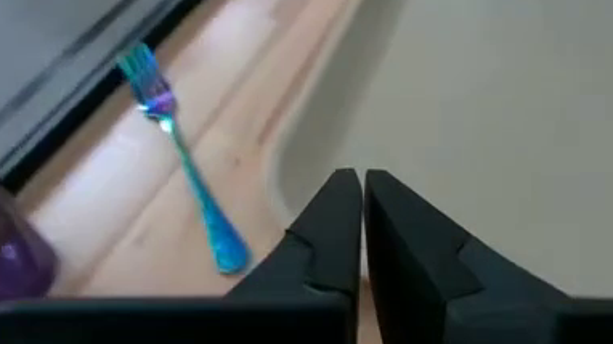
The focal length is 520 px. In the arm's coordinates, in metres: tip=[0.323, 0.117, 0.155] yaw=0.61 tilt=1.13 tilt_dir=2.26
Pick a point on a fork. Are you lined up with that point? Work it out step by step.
Fork: at (153, 92)
Where the gripper would land if lowered vertically: below the image
Offset right in the image ≈ -0.169 m
Offset up in the image ≈ 0.218 m
Image right, in the arm's axes = (cos(yaw), sin(yaw)) = (cos(0.61), sin(0.61)) = (0.820, 0.573)
Image up, in the arm's axes = (-sin(yaw), cos(yaw)) = (-0.573, 0.820)
Move = offset right · image right + offset up · image up = -0.169 · (0.820, 0.573) + 0.218 · (-0.573, 0.820) = (-0.263, 0.082) m
Goal = tip + move = (0.323, 0.117) + (-0.263, 0.082) = (0.060, 0.199) m
Distance to move = √((-0.263)² + 0.082²) = 0.275 m
Lined up (within 0.02 m)? 0.275 ≥ 0.02, so no
